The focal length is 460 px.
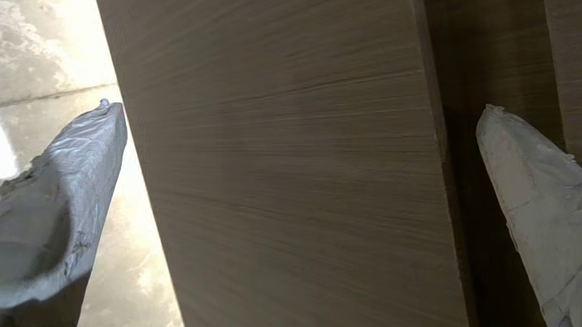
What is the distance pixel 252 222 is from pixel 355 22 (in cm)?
10.2

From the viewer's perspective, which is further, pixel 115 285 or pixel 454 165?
pixel 115 285

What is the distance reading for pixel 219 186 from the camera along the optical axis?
0.219m

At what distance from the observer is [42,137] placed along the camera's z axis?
1.558 ft

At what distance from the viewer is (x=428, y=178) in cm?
13.6

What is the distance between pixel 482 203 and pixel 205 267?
0.173m

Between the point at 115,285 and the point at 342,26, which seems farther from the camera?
the point at 115,285

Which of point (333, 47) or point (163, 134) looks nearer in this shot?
point (333, 47)

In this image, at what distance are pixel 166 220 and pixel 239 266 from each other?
0.087 meters

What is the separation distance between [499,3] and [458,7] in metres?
0.011

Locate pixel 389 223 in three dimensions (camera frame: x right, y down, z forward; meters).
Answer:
(0.030, 0.019, 0.145)

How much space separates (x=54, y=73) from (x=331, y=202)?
43.0cm

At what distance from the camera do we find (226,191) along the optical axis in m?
0.217

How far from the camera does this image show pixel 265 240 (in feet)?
0.657

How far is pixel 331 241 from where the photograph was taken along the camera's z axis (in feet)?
0.544

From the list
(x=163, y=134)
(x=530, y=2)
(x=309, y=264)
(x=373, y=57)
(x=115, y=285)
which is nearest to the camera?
(x=530, y=2)

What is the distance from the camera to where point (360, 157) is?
0.148 metres

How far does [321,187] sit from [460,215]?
0.046 meters

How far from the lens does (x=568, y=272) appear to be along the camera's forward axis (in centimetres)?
8.5

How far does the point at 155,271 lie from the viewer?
1.786 feet

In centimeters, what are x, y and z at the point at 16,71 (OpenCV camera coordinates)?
(-28.3, -9.5, 45.8)

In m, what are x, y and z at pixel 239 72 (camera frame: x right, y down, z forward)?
(-0.020, -0.036, 0.180)

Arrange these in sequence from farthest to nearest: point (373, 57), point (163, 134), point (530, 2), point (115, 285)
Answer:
point (115, 285)
point (163, 134)
point (373, 57)
point (530, 2)
